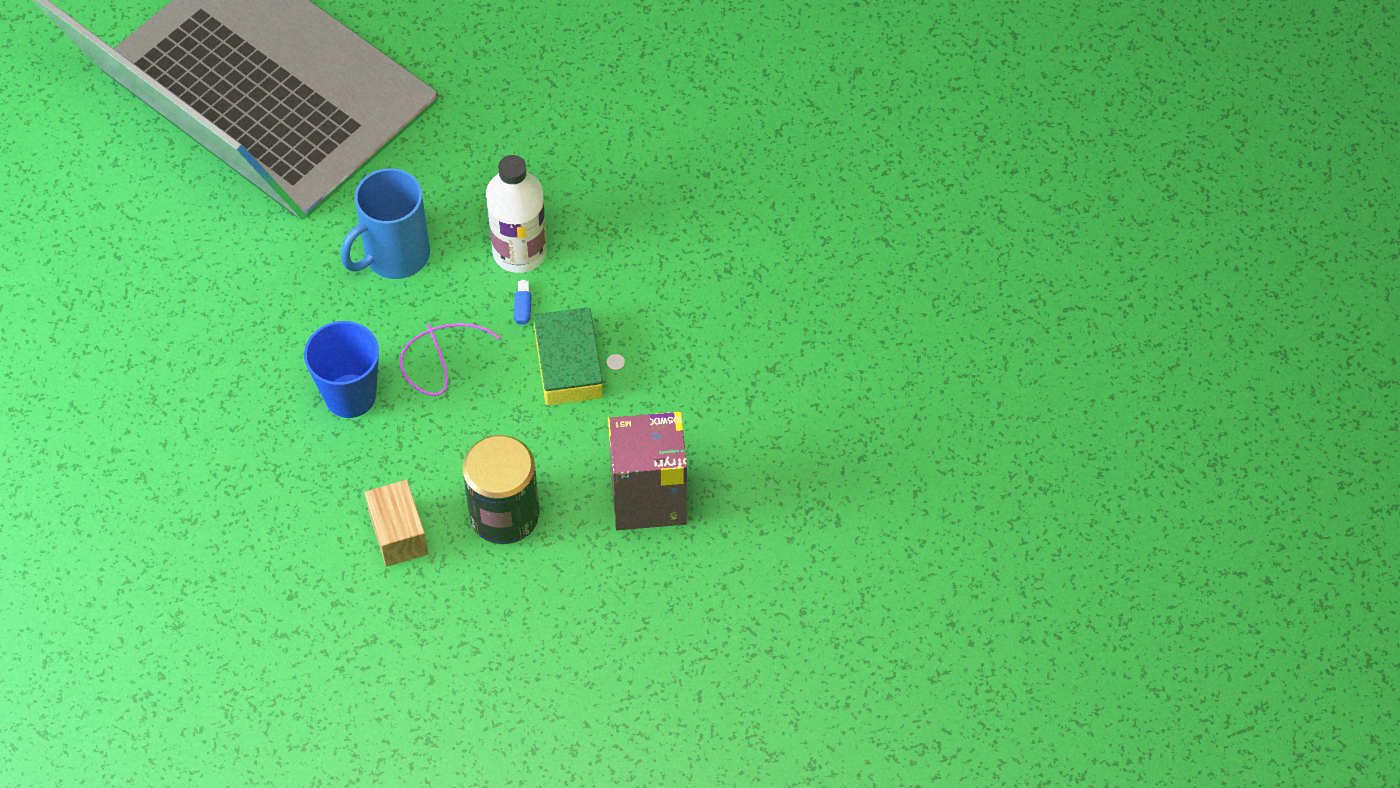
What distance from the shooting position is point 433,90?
3.059 metres

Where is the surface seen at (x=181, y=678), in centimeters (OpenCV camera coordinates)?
(-52.9, 29.0, 268.9)

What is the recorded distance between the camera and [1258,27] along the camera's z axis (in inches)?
123.23

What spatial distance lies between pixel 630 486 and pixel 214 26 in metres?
0.832

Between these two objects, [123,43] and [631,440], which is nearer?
[631,440]

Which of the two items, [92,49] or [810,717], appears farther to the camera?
[92,49]

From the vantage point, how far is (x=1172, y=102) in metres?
3.072

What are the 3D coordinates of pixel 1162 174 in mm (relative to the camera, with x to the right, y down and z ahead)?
(530, -251, 3020)

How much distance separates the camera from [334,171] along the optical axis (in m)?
2.999

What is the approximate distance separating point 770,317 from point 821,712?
0.476 metres

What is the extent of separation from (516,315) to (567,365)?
0.101 metres

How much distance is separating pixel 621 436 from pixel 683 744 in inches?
12.54

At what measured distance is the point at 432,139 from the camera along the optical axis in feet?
9.967

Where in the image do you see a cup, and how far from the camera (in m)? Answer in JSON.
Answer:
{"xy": [344, 366], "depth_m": 2.858}

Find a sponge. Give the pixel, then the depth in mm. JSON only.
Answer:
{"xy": [568, 356], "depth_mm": 2846}

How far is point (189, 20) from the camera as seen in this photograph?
3.108 m

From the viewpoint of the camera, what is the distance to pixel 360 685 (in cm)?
268.6

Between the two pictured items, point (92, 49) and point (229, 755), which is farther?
point (92, 49)

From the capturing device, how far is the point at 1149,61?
310.3 centimetres
